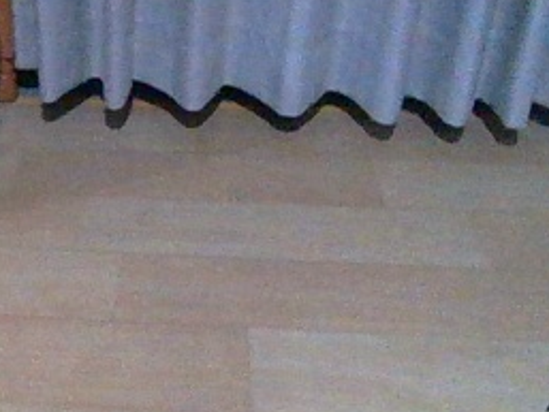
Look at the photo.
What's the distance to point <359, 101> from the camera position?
4.4 ft
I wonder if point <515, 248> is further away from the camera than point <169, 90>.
nope
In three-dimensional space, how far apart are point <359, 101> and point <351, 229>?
1.0 ft
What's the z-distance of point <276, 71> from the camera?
4.3 ft
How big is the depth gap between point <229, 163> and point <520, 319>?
0.8 ft
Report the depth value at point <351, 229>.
3.6 ft
